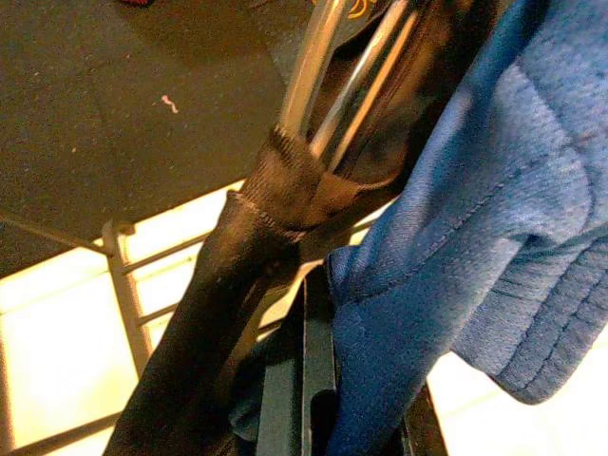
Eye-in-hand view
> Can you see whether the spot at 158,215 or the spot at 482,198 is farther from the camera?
The spot at 158,215.
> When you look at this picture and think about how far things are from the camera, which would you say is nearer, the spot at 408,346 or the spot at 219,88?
The spot at 408,346.
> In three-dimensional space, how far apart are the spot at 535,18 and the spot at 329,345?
Approx. 67 mm.
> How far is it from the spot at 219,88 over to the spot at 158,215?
Approx. 301 mm.
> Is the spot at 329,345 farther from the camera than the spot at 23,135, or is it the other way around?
The spot at 23,135.
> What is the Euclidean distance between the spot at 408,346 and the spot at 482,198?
Approx. 26 mm.
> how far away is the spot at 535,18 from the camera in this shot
Approx. 62 mm.
